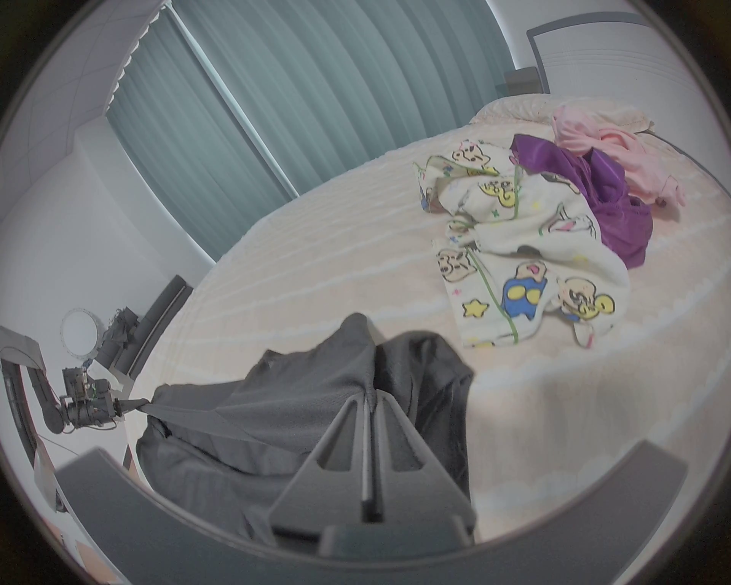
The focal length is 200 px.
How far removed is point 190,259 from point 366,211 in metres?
2.477

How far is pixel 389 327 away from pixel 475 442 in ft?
0.383

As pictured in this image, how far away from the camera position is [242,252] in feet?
2.622

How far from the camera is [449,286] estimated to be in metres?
0.177

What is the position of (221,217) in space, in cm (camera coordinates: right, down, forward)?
(-143.4, -74.9, 161.8)

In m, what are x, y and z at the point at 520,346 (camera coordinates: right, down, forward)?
(0.112, 0.039, 0.117)

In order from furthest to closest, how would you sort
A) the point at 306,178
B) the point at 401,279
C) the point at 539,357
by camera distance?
the point at 306,178 → the point at 401,279 → the point at 539,357

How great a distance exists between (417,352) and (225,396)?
250 millimetres

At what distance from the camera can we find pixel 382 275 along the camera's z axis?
0.239 metres

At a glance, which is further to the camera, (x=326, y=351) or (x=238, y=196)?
(x=238, y=196)

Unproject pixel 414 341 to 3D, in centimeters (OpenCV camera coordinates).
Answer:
(3.7, 3.6, 14.1)

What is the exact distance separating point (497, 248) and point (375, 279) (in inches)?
5.40

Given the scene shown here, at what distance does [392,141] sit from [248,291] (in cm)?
127.8

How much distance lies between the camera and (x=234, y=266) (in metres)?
0.701

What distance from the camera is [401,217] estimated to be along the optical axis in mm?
320

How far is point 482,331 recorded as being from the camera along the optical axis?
5.00 inches

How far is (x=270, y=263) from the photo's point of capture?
0.479 meters

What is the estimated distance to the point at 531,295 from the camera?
11.6 cm

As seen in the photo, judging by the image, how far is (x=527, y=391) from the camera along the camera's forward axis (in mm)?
97

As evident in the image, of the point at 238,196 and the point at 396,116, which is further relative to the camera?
the point at 238,196

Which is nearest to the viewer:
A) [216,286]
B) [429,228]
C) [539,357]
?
[539,357]

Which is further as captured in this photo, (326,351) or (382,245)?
(382,245)

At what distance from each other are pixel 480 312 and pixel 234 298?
525 millimetres
